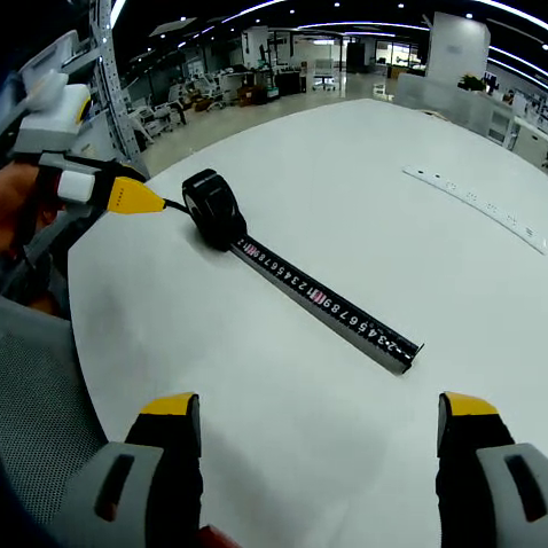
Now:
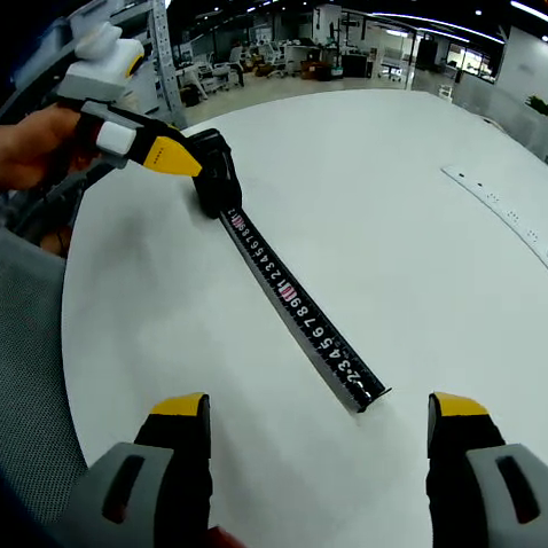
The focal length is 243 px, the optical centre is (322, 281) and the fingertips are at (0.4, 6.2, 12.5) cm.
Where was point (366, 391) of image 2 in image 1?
[404, 354]
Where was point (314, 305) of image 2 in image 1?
[344, 300]
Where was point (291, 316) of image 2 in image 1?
[329, 315]
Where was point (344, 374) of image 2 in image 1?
[384, 346]
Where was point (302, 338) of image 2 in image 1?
[344, 330]
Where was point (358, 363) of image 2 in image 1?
[392, 335]
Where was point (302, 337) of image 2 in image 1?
[343, 329]
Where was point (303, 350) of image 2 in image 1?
[346, 339]
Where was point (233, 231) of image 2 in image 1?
[249, 258]
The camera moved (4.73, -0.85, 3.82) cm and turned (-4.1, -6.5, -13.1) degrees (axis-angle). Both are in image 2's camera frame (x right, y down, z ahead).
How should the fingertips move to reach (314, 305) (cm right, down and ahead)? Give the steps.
In image 1: (344, 300)
Lens distortion: small
Without the rotation = (344, 300) rotated by (4.1, 6.5, 13.1) degrees = (369, 291)
Disparity in x = 369 - 314 = 55 px
Pixels from centre = 369 - 322 = 47 px
Depth = (focal length * move right - pixels from centre * move ahead) / disparity = (243 * 4.73 - 47 * 3.82) / 55 = (1149.39 - 179.54) / 55 = 969.85 / 55 = 17.6 cm
Right of the camera = (x - centre x) * depth / focal length = (314 - 322) * 17.6 / 243 = -0.6 cm
Down from the camera = (y - centre y) * depth / focal length = (305 - 281) * 17.6 / 243 = 1.7 cm
From the fingertips = (right, down, depth) - fingertips = (-0.6, 1.7, 17.6) - (0.4, 6.2, 12.5) = (-1.0, -4.5, 5.1) cm
Is that point where the fingertips would close? no
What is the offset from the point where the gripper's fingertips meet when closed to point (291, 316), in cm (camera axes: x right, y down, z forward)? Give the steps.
In image 1: (329, 315)
Lens distortion: small
Without the rotation = (329, 315) rotated by (4.1, 6.5, 13.1) degrees = (350, 302)
Disparity in x = 350 - 291 = 59 px
Pixels from centre = 350 - 322 = 28 px
Depth = (focal length * move right - pixels from centre * move ahead) / disparity = (243 * 4.73 - 28 * 3.82) / 59 = (1149.39 - 106.96) / 59 = 1042.43 / 59 = 17.7 cm
Right of the camera = (x - centre x) * depth / focal length = (291 - 322) * 17.7 / 243 = -2.3 cm
Down from the camera = (y - centre y) * depth / focal length = (316 - 281) * 17.7 / 243 = 2.5 cm
From the fingertips = (right, down, depth) - fingertips = (-2.3, 2.5, 17.7) - (0.4, 6.2, 12.5) = (-2.7, -3.7, 5.2) cm
Is that point where the fingertips would close? no
